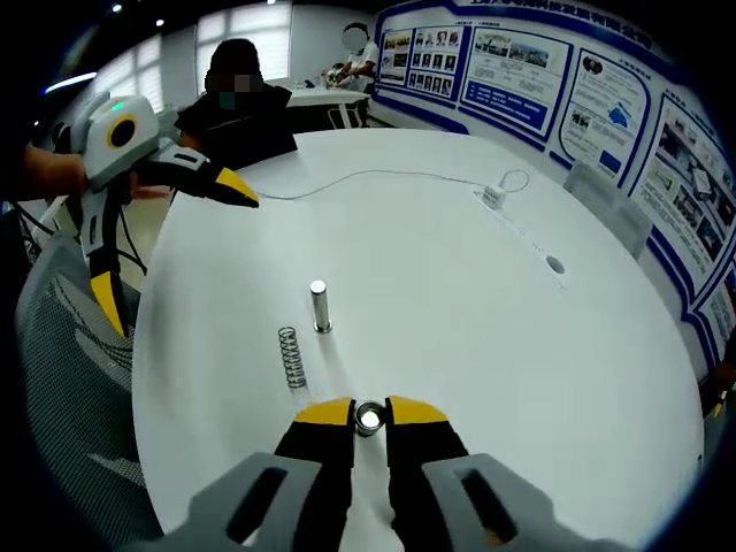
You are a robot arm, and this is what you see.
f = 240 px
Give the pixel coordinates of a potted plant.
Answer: potted plant not visible
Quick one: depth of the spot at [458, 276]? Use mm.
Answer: around 276 millimetres
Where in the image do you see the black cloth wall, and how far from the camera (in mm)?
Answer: black cloth wall not found
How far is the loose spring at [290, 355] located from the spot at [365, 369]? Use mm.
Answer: around 63 millimetres
